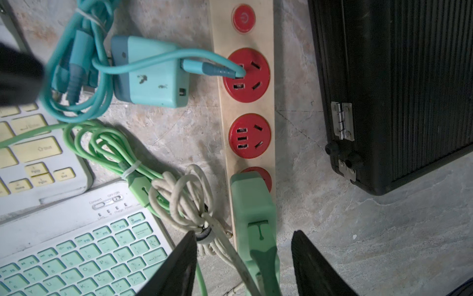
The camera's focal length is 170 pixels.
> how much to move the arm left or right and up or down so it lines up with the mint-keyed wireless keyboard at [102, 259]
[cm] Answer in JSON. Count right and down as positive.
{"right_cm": -14.3, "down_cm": 8.5}
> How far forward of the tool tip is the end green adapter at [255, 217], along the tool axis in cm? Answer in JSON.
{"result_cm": 1.0}
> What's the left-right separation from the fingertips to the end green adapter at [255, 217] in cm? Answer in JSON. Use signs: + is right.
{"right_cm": 0.8}
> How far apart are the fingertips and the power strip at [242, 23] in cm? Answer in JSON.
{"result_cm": 13.4}
